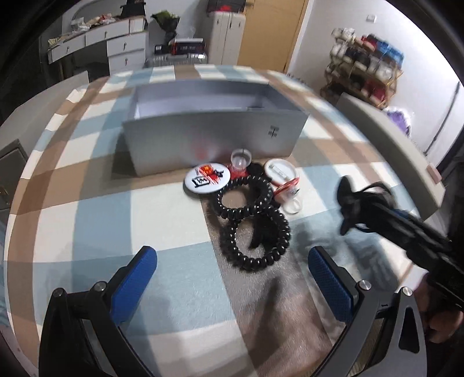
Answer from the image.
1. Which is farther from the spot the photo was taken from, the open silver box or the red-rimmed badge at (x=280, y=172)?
the red-rimmed badge
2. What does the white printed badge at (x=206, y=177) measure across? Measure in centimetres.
4.4 cm
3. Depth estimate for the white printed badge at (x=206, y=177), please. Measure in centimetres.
15.9 cm
